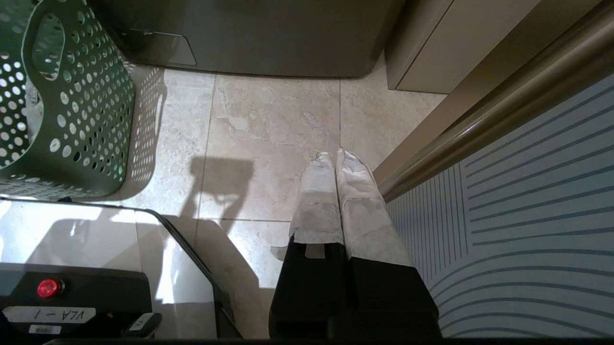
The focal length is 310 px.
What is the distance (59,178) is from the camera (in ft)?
1.679

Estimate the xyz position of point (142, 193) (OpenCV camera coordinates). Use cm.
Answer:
(-39.4, 5.3, 72.8)

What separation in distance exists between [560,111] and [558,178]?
4.6 cm

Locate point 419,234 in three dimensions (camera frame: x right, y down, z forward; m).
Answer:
(0.148, 0.084, 0.406)

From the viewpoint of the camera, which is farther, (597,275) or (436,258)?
(436,258)

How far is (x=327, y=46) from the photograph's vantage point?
27.99 inches

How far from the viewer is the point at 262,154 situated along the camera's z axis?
2.559ft

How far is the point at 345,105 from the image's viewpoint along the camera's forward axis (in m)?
0.835

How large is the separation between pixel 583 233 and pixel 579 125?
0.069m

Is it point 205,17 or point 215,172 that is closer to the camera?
point 205,17

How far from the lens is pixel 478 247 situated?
28.8cm

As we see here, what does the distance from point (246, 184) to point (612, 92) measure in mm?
671

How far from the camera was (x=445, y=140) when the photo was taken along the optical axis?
216 millimetres

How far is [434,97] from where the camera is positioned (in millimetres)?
862

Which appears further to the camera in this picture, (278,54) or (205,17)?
(278,54)

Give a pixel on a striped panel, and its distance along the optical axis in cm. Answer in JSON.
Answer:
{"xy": [527, 215], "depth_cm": 23.3}

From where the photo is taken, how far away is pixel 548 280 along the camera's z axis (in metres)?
0.211

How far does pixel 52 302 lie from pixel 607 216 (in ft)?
2.030
